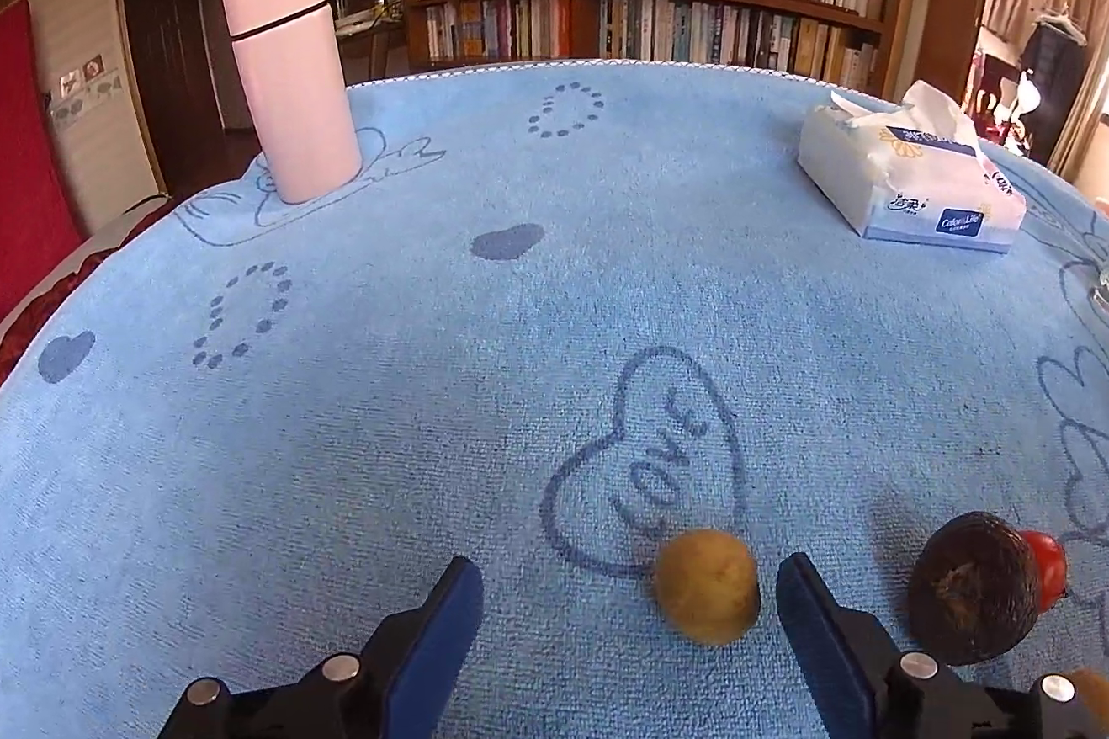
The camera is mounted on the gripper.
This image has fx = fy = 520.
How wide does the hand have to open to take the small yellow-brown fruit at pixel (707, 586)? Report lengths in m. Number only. 0.025
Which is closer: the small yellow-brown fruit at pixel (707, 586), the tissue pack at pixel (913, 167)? small yellow-brown fruit
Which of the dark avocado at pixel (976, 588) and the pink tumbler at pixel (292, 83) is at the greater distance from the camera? pink tumbler
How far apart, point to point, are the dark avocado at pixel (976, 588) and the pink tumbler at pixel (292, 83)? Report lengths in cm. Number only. 38.4
